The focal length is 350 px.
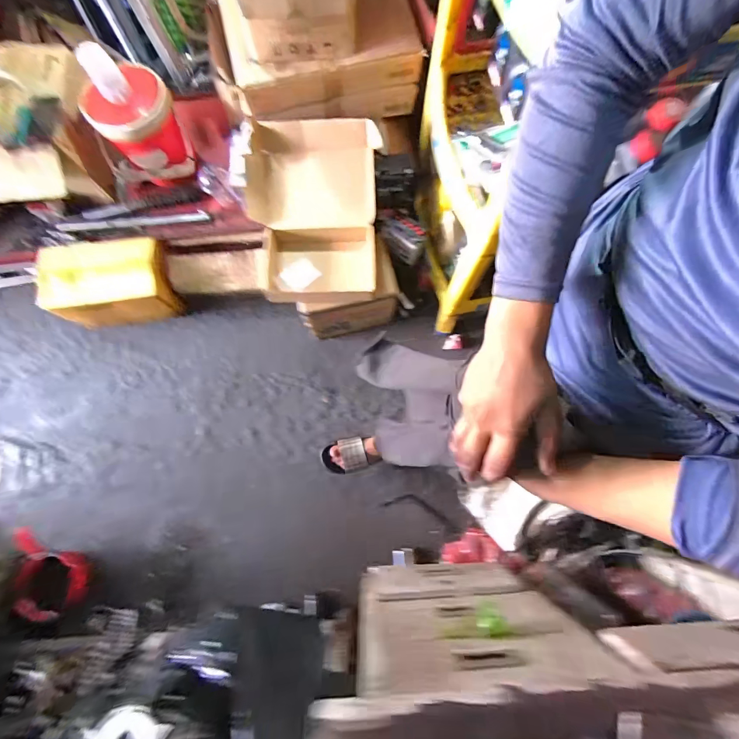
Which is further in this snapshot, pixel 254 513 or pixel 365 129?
pixel 254 513

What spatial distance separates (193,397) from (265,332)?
34.3 centimetres

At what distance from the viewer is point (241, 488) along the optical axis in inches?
48.81

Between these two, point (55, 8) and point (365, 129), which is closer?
point (365, 129)

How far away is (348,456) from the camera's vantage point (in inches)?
43.86

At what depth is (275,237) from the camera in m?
1.05

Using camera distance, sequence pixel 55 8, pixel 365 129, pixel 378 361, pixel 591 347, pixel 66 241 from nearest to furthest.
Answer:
pixel 591 347, pixel 378 361, pixel 365 129, pixel 66 241, pixel 55 8

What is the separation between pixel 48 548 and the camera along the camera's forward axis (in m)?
1.07

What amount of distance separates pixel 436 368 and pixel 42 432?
1422 millimetres

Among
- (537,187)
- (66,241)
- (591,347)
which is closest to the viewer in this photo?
(537,187)

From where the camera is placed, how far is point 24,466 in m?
1.19

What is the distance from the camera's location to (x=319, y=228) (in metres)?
1.04

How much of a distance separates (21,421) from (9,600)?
1.849ft

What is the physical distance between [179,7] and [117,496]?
1543 millimetres

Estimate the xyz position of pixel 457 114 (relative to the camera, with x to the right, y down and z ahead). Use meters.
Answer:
(0.219, -0.631, 0.872)

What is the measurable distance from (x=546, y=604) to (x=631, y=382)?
2.070 feet

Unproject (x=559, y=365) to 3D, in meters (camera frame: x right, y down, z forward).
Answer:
(0.237, -0.005, 0.439)

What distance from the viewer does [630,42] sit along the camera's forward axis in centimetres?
23.3

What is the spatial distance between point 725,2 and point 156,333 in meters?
1.45

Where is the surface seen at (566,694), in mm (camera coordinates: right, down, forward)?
(233, 385, 417)

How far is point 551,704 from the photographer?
40.9cm

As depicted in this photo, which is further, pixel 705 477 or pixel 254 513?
pixel 254 513

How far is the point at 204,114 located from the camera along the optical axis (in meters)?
1.24
